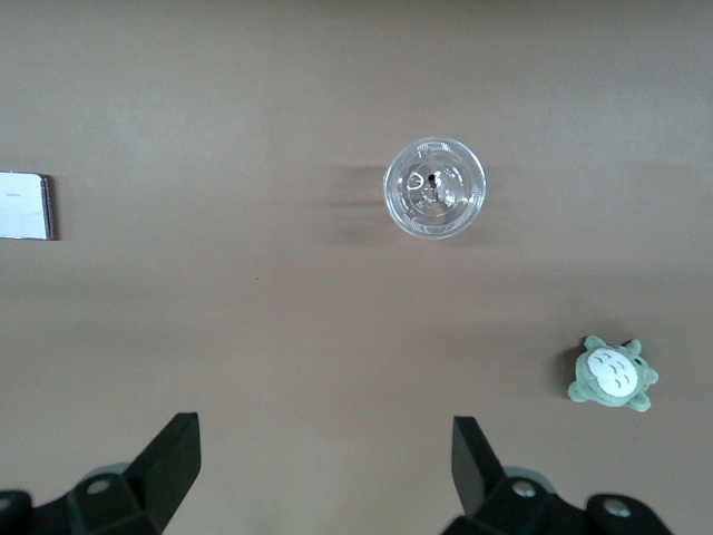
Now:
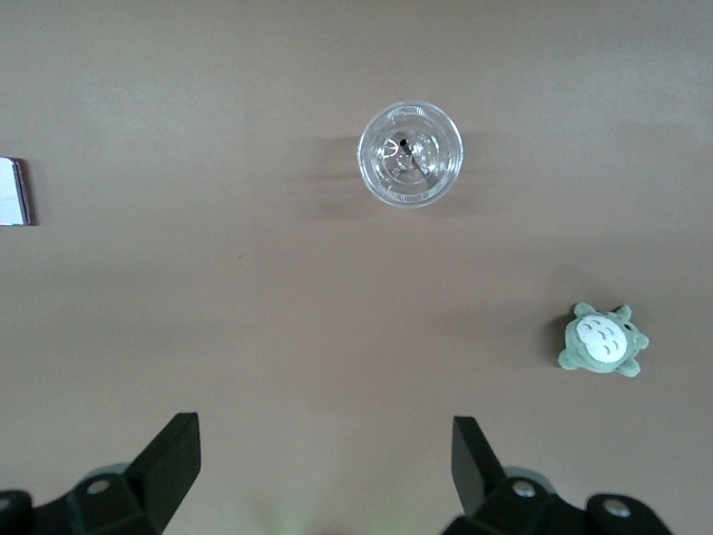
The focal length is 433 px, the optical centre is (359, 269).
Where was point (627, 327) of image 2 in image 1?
[637, 361]
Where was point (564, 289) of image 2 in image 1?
[575, 321]
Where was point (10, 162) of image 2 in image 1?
[39, 178]
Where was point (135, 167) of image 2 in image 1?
[159, 187]
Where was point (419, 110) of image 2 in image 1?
[445, 146]
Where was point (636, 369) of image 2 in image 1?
[647, 404]
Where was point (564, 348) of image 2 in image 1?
[574, 380]
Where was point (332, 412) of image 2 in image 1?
[341, 437]
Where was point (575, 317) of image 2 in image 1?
[586, 349]
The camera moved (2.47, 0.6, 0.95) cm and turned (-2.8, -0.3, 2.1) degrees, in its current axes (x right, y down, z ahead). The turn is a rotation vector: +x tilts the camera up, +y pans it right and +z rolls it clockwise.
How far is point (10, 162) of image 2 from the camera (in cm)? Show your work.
Match in image 1: (39, 178)
Lens distortion: small
Without the rotation = (39, 178) rotated by (2.8, 0.3, -2.1) degrees = (36, 168)
Parallax in x = 36 - 10 = 26 px
Pixels from centre = 36 - 359 = -323 px
Depth = (focal length × move right - pixels from centre × move ahead) / parallax = (433 × 2.47 - (-323) × 0.95) / 26 = (1069.51 - (-306.85)) / 26 = 1376.36 / 26 = 52.9 cm
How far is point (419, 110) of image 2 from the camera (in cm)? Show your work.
Match in image 1: (445, 146)
Lens distortion: small
Without the rotation = (445, 146) rotated by (2.8, 0.3, -2.1) degrees = (444, 119)
Parallax in x = 444 - 419 = 25 px
Pixels from centre = 444 - 359 = 85 px
Depth = (focal length × move right - pixels from centre × move ahead) / parallax = (433 × 2.47 - 85 × 0.95) / 25 = (1069.51 - 80.75) / 25 = 988.76 / 25 = 39.6 cm
